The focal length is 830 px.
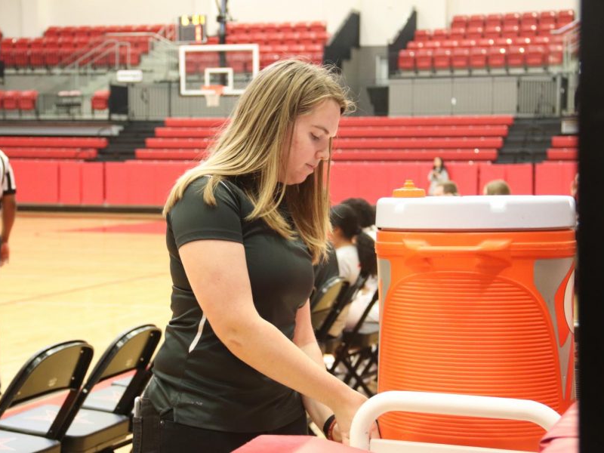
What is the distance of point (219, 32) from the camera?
18.2m

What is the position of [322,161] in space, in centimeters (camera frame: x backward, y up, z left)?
(-189, 15, -5)

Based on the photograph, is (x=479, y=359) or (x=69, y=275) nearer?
(x=479, y=359)

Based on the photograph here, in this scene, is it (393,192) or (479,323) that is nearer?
(479,323)

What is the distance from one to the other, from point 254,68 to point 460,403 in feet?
52.8

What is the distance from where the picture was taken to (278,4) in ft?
75.7

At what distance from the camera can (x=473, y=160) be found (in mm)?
17347

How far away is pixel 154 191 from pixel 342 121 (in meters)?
4.55

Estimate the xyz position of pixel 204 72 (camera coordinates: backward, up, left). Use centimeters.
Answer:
(-2101, 389, 247)

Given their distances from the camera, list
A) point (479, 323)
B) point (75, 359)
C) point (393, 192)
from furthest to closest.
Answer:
point (75, 359) → point (393, 192) → point (479, 323)

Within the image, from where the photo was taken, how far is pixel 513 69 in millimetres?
19458

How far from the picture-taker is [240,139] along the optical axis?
5.62 feet

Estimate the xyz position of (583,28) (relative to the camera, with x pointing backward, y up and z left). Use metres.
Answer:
(-0.49, 0.12, -0.17)

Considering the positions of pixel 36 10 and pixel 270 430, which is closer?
pixel 270 430

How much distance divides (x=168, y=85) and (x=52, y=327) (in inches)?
588

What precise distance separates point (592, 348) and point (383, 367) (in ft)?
4.29

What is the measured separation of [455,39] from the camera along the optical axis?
20503mm

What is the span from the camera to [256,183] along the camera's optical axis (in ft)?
5.71

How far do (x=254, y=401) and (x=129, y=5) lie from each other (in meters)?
24.0

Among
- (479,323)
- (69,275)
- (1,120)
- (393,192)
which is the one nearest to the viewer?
(479,323)

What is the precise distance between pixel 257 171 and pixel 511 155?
16.2 meters

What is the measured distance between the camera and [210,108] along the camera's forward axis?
21248 millimetres

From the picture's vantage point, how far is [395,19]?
21.4m
